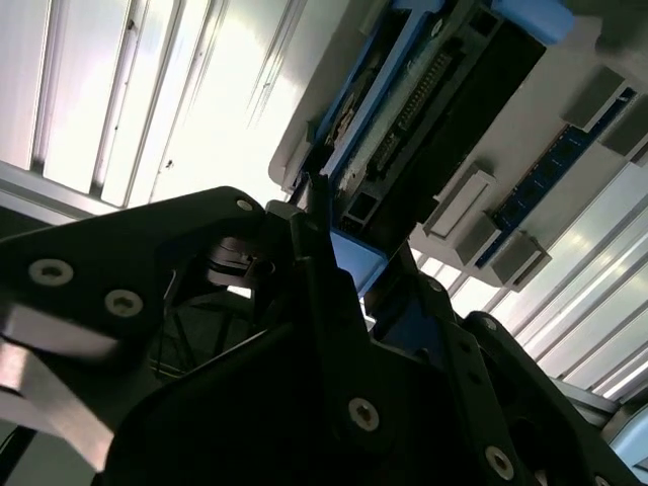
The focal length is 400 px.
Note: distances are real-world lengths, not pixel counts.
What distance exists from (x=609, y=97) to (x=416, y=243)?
144 millimetres

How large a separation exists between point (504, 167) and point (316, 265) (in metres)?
0.220

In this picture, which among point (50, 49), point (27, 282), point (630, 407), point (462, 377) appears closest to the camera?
point (27, 282)

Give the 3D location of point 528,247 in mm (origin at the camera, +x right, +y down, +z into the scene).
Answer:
(147, 5, 286)

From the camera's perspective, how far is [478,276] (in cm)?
31.7

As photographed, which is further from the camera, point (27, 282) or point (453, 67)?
point (453, 67)

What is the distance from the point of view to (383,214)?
0.382ft

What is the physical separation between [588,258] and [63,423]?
1.177 ft

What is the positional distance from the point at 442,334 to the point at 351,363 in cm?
3.3

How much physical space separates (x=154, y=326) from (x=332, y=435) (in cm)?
3.3

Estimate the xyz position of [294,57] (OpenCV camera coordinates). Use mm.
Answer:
(-17, -110, 240)

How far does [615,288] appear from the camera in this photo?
331mm

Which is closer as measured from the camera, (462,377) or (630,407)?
(462,377)

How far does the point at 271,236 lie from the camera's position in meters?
0.109

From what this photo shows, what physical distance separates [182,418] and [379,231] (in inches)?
3.01

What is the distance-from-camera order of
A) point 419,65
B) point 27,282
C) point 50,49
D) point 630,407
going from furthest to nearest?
point 630,407, point 50,49, point 419,65, point 27,282

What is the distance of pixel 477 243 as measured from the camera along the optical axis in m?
0.281

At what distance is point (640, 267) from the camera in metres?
0.320

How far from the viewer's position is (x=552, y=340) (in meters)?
0.361

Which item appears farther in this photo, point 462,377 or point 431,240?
point 431,240

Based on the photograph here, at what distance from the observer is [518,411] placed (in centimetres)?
9.7

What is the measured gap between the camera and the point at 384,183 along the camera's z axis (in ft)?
0.368

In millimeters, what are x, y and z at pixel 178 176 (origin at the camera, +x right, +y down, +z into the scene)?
(-100, -45, 280)
